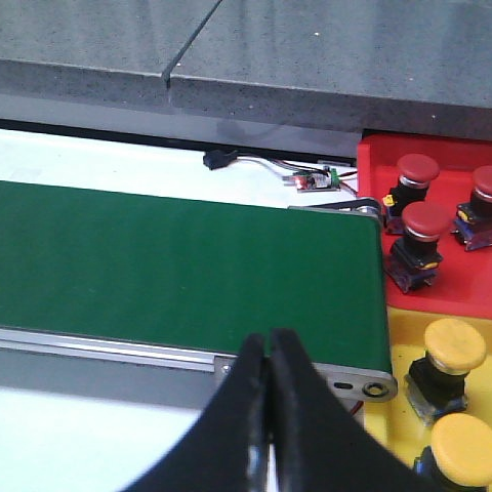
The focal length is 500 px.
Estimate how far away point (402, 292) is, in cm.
44.4
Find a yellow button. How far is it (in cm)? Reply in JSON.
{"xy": [466, 448], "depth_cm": 26.3}
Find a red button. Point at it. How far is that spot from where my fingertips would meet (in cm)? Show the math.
Where the fingertips would meet: at (277, 372), depth: about 11.7 cm
Red button: at (418, 168), depth: about 45.2 cm
Ahead = object depth - fingertip depth = 45.2 - 11.7 = 33.5 cm
Right of the fingertips: about 13.5 cm
Down from the fingertips: about -9.1 cm
Straight-line distance = sqrt(ahead^2 + right^2 + down^2) = sqrt(33.5^2 + 13.5^2 + (-9.1)^2) = 37.2 cm
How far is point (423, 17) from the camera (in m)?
0.714
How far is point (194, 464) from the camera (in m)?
0.067
